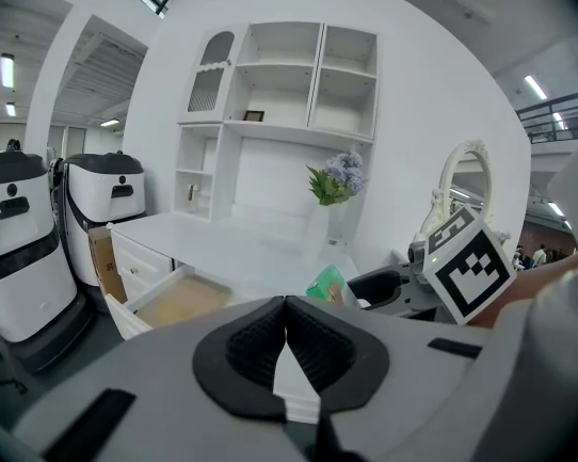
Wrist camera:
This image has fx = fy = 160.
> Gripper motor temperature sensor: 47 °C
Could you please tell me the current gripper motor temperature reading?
47 °C
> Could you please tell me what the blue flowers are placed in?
A white vase
> In this picture, how far from the camera is the spot at pixel (x=290, y=203)? [cm] Round it.
The depth at the spot at pixel (x=290, y=203) is 96 cm.
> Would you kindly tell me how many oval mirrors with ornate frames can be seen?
There is one oval mirror with an ornate frame.
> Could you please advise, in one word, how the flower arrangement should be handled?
Gently
